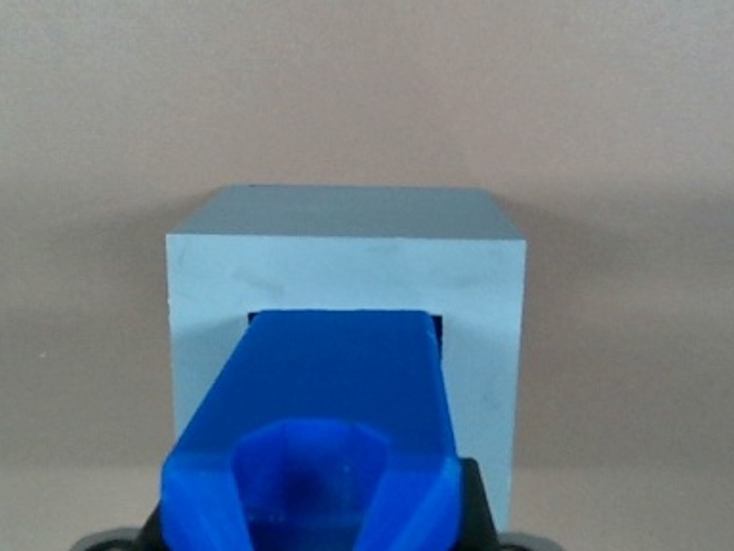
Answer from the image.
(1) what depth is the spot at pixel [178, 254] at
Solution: Seen from the camera, the spot at pixel [178, 254] lies at a depth of 0.182 m.
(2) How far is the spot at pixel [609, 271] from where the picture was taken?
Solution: Along the camera's viewing axis, the spot at pixel [609, 271] is 0.266 m out.
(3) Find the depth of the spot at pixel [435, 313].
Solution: Measured from the camera, the spot at pixel [435, 313] is 0.186 m away.
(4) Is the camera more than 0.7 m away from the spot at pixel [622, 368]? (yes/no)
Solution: no
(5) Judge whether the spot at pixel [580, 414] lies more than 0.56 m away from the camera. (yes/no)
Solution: no
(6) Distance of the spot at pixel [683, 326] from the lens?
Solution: The depth of the spot at pixel [683, 326] is 0.272 m.
